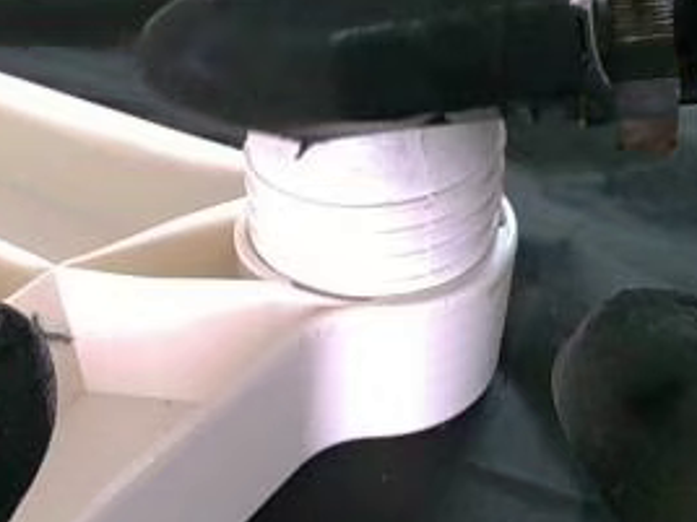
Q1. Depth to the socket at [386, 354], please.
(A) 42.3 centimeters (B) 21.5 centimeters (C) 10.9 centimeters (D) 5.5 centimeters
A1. (B) 21.5 centimeters

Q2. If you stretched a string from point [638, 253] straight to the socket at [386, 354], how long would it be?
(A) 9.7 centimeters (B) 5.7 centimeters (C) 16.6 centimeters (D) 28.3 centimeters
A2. (A) 9.7 centimeters

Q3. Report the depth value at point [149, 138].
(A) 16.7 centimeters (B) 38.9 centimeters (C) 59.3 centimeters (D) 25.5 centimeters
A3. (D) 25.5 centimeters

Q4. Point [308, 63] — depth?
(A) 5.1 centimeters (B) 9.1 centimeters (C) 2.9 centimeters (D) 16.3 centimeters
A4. (D) 16.3 centimeters

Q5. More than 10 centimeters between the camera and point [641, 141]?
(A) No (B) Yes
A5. (B) Yes

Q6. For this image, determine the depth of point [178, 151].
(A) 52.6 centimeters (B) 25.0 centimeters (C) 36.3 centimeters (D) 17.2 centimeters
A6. (B) 25.0 centimeters

